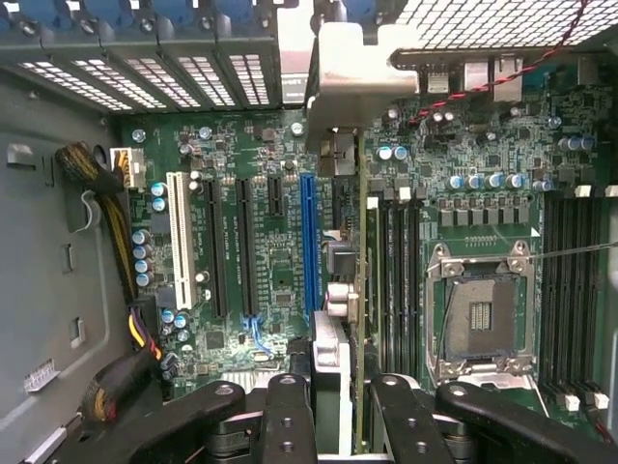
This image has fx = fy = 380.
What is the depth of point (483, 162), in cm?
24.9
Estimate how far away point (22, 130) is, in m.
0.158
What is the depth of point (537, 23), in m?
0.176
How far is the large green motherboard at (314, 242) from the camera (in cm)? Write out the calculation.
Real size ≈ 29.9 cm
Opposite edges: (150, 242), (599, 242)
Apparent size = 599 − 150 = 449 px
Distance from the camera = focal length × real size / apparent size = 380 × 29.9 / 449 = 25.3 cm
